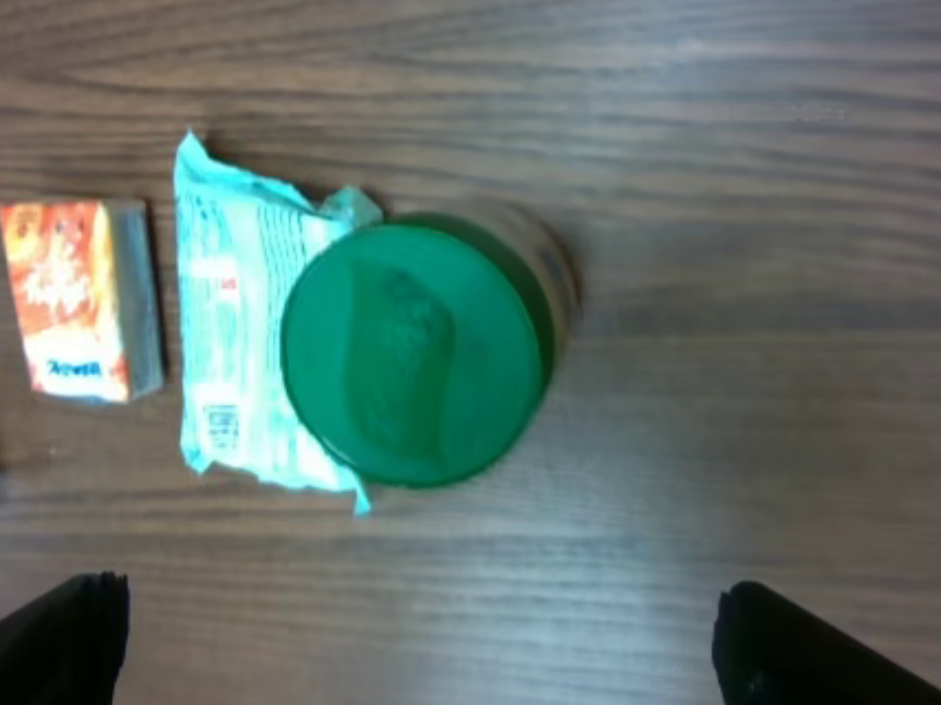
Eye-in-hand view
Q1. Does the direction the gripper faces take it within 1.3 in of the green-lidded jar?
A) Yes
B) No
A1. A)

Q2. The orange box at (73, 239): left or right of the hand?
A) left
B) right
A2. A)

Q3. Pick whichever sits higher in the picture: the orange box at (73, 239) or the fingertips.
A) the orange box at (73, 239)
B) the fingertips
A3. A)

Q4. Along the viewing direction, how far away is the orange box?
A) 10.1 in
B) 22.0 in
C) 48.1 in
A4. A)

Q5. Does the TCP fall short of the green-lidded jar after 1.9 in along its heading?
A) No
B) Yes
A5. B)

